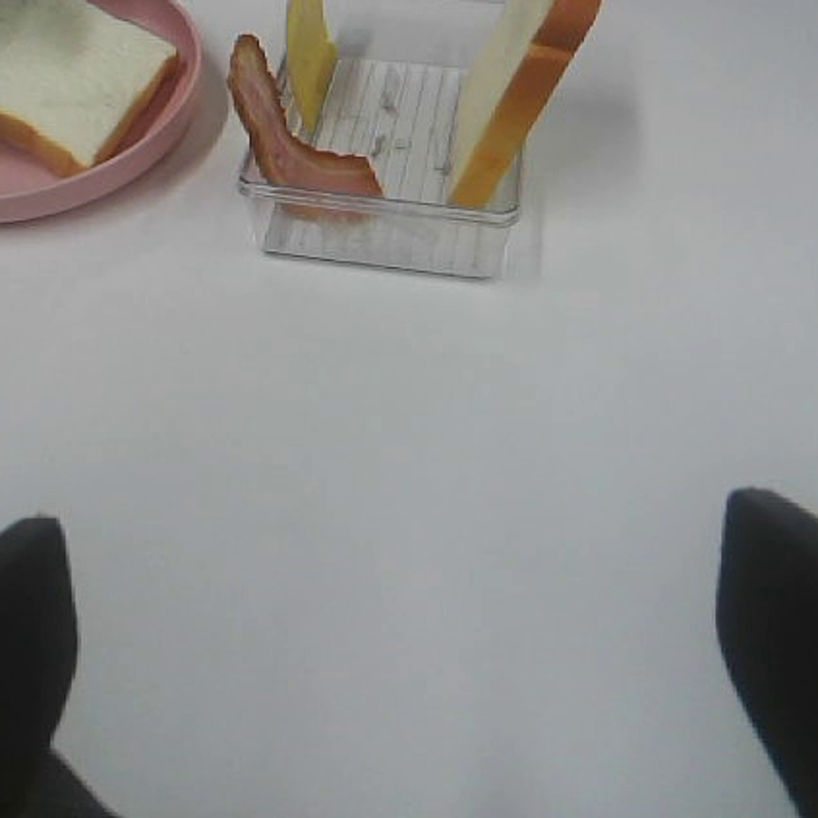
What's the approach-axis offset to the bacon from the fingertips? No need to be exact. Tell me briefly.
Answer: The approach-axis offset between the TCP and the bacon is 361 millimeters.
Is the bacon on the gripper's right or left side? Tell me briefly.
Answer: To center on the bacon, the arm must translate left.
